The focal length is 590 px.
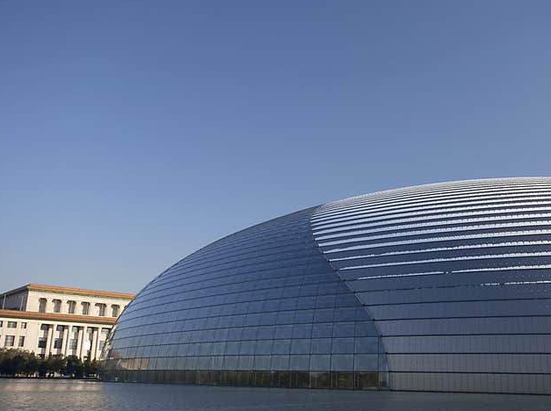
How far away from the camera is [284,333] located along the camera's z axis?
37.3m

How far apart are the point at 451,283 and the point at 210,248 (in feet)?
92.7

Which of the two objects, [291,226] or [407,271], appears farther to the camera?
[291,226]

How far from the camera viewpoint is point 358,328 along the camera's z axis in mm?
33753

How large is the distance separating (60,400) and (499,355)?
21.3 meters

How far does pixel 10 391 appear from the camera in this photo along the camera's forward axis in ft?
108

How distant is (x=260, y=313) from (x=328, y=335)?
640cm

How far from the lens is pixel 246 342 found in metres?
39.3

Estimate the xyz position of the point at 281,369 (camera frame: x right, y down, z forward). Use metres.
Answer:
(0.39, 10.16, 36.30)

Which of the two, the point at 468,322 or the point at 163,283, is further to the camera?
the point at 163,283

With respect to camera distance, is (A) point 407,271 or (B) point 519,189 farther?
(B) point 519,189

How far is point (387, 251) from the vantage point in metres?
36.7

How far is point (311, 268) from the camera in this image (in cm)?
3924

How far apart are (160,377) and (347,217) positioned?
61.4 feet

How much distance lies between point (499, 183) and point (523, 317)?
1642 cm

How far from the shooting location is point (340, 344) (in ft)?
112

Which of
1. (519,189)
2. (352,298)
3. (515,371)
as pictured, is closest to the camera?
(515,371)

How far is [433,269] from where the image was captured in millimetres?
34104

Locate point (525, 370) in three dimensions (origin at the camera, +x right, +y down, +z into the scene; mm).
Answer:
(12864, 8503, 29330)

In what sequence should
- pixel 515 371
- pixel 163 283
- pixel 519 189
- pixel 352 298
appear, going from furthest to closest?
pixel 163 283, pixel 519 189, pixel 352 298, pixel 515 371

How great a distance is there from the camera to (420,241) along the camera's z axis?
36801 mm

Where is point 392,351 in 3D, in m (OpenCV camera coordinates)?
(6.52, 8.17, 32.27)

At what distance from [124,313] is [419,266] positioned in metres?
35.1
